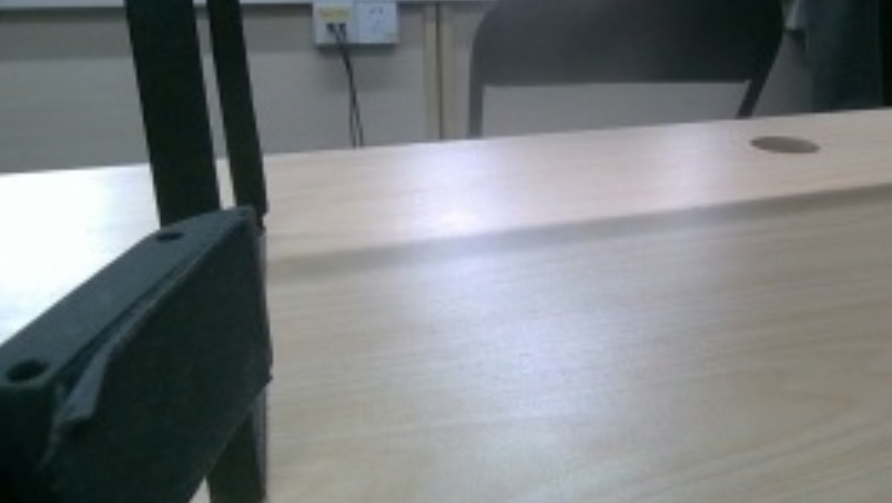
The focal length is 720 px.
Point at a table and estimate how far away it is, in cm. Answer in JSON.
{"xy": [570, 338], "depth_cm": 26.9}
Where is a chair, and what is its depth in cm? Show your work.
Pixel: (627, 38)
Endpoints: (474, 51), (780, 29)
Size in pixels = √((780 − 474)² + (51 − 29)²) = 307 px
Real size ≈ 43.0 cm
Depth = focal length × real size ÷ size in pixels = 720 × 43.0 ÷ 307 = 100.8 cm
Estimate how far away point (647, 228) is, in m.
0.375
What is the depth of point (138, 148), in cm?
139.7
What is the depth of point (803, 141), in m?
0.547
